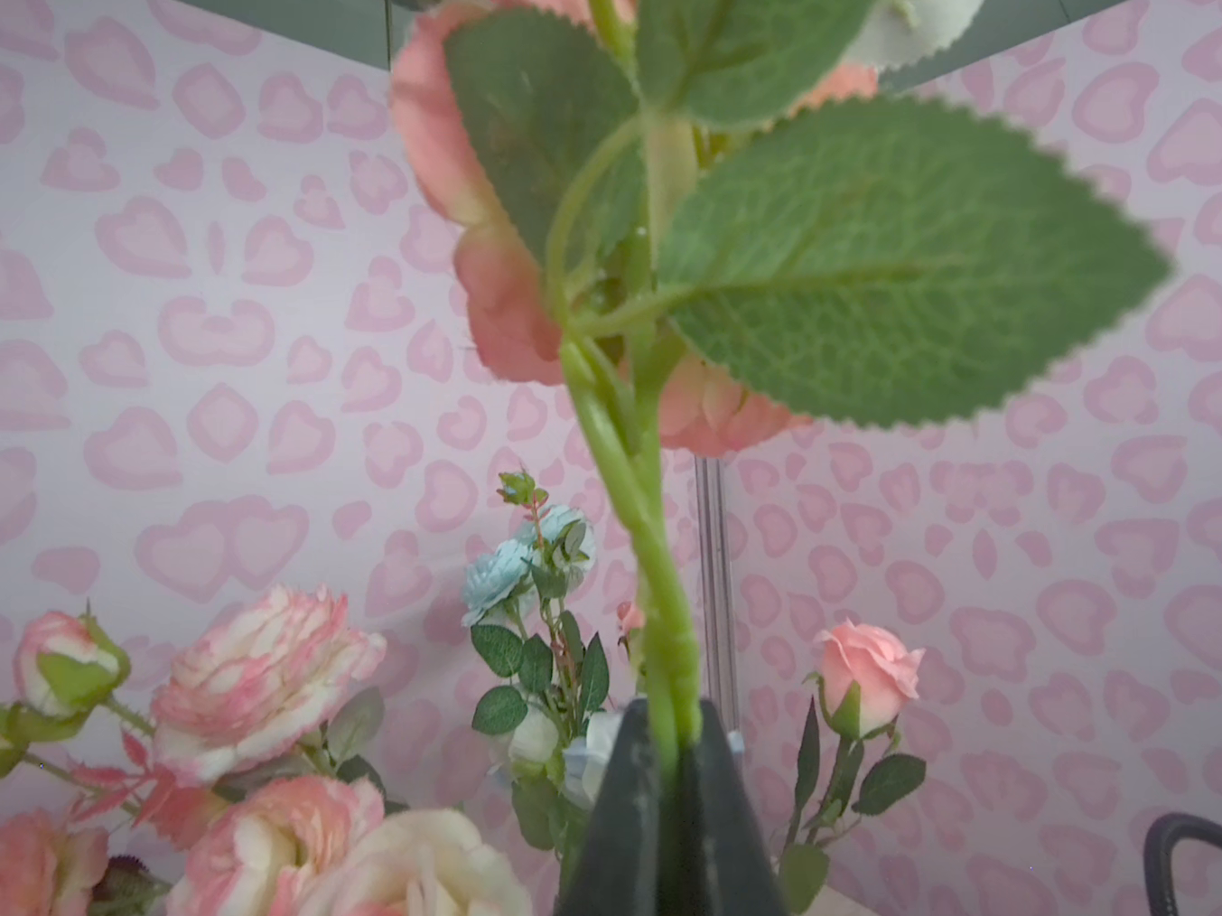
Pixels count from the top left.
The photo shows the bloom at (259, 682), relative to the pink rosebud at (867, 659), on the left.
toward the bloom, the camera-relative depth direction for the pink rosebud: closer
